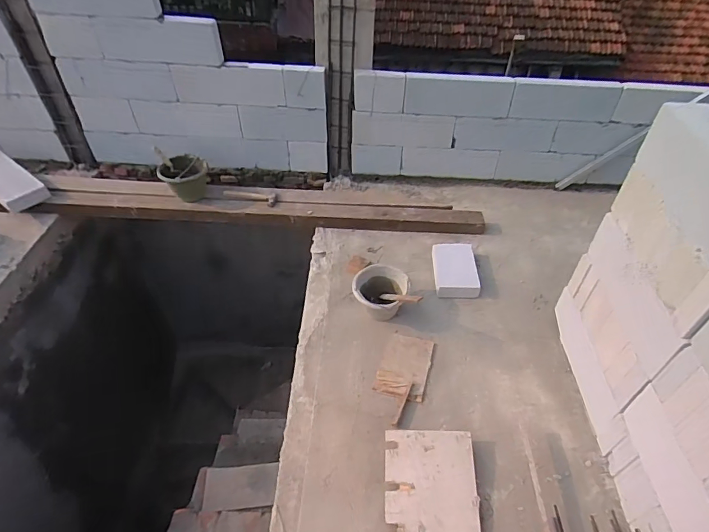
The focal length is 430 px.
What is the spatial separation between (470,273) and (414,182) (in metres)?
0.986

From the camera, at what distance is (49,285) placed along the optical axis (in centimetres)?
236.2

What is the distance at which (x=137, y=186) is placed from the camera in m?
2.426

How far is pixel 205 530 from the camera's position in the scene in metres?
2.135

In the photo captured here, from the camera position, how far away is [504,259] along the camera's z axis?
2200 mm

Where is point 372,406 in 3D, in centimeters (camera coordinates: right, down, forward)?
(7.3, 53.3, 159.7)

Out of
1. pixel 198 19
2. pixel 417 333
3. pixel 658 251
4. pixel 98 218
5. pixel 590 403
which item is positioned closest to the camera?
pixel 658 251

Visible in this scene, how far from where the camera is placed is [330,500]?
137.4cm

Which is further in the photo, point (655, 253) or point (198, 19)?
point (198, 19)

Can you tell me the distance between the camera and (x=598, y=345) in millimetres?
1536

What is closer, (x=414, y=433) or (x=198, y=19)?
(x=414, y=433)

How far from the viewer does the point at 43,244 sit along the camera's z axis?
7.501 ft

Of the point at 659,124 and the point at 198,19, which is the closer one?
the point at 659,124

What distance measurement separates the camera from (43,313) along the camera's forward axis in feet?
7.643

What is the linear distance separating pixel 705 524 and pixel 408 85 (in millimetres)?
2277

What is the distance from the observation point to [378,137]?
103.66 inches

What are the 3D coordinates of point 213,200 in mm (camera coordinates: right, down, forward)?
(-780, -364, 2519)

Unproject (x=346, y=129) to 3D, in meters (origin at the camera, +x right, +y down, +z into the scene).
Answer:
(-0.034, -0.797, 2.609)

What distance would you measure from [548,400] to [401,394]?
22.96 inches

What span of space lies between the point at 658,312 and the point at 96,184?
8.834 ft

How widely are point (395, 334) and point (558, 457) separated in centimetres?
82.6

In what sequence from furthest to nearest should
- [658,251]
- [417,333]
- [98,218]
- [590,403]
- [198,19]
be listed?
[98,218] → [198,19] → [417,333] → [590,403] → [658,251]

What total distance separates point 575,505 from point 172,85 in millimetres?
2681
